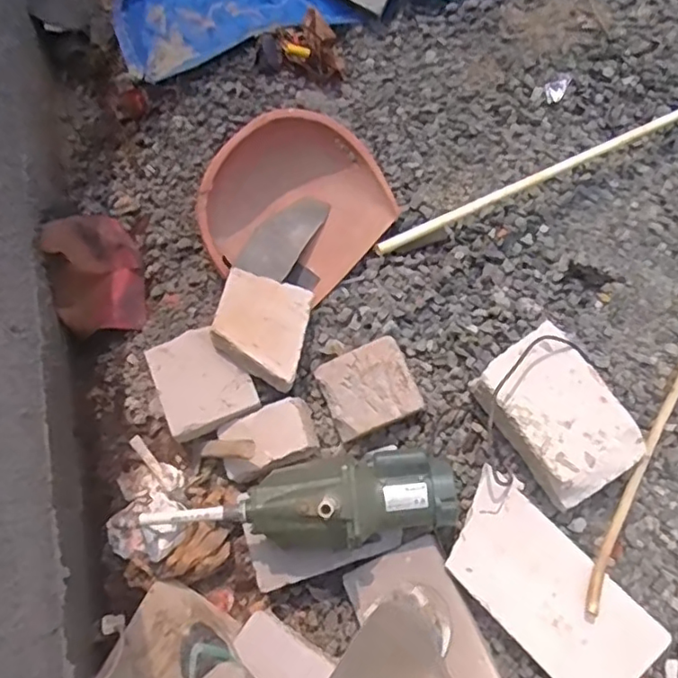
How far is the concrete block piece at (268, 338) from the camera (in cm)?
133.1
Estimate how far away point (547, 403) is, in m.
1.125
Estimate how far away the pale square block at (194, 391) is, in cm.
131.4
